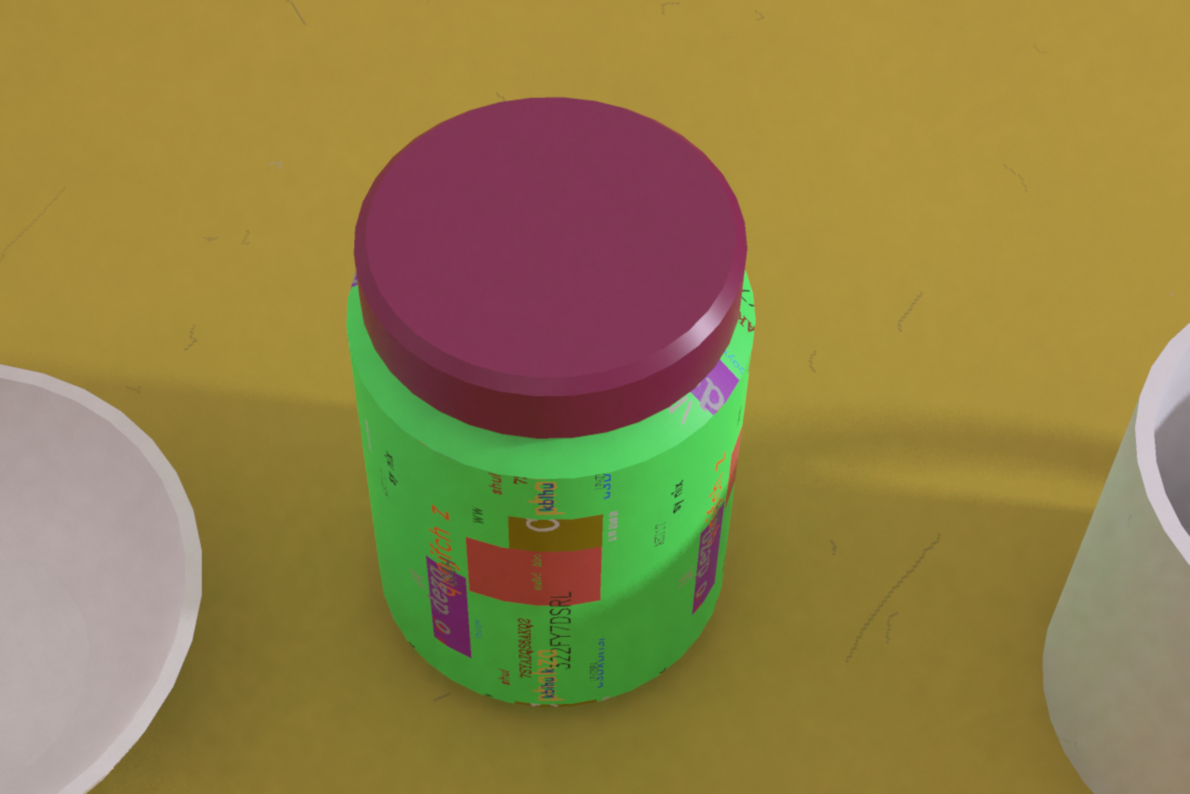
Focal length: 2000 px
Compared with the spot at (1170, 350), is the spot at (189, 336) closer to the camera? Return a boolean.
false
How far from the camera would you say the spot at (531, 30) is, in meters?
I'd estimate 0.486 m.
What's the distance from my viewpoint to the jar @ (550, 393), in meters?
The depth is 0.297 m.
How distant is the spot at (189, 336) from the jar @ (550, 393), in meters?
Somewhere around 0.155 m.
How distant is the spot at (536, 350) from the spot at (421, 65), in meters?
I'd say 0.196 m.
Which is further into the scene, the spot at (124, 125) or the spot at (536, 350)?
The spot at (124, 125) is the more distant one.
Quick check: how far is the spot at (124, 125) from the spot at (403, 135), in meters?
Around 0.065 m, point to point.
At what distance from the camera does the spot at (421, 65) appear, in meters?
Close to 0.479 m.
